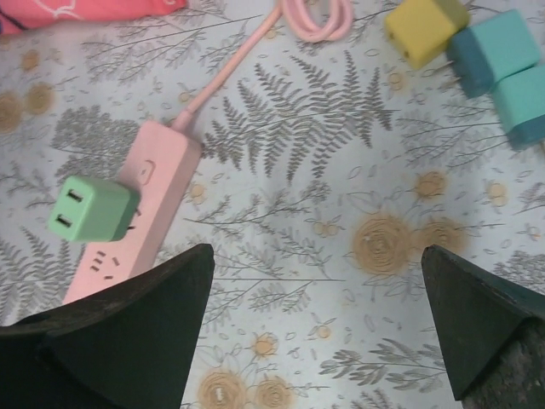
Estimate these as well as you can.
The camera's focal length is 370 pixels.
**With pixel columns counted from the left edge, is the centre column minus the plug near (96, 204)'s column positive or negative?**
positive

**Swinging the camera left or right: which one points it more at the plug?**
left

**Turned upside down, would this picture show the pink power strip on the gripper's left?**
no

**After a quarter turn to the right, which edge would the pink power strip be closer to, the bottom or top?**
top

